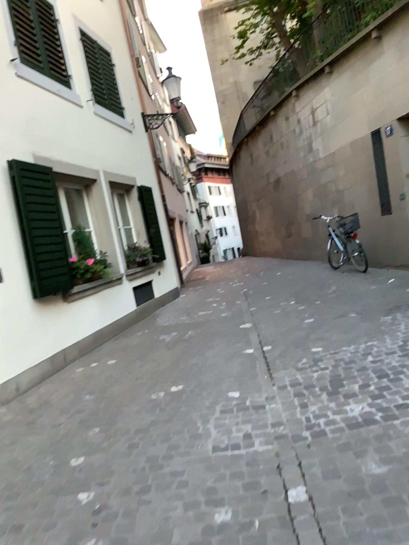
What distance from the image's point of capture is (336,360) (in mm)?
3936

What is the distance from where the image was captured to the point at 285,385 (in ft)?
11.9

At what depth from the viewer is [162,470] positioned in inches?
103

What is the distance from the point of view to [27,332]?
15.6 feet

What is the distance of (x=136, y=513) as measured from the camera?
7.36 ft

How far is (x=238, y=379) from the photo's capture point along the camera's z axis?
13.1ft

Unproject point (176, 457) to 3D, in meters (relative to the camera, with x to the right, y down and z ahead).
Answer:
(-0.16, 1.16, 2.75)

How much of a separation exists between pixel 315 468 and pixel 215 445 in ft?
2.27

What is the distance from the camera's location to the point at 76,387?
14.4ft

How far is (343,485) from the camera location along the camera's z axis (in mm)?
2188

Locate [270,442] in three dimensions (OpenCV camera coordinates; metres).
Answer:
(0.41, 1.07, 2.76)

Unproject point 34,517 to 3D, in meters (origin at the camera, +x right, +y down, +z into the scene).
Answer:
(-0.88, 1.31, 2.36)

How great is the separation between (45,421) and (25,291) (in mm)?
1652

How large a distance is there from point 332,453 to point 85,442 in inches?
65.9

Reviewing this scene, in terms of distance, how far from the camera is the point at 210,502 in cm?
224
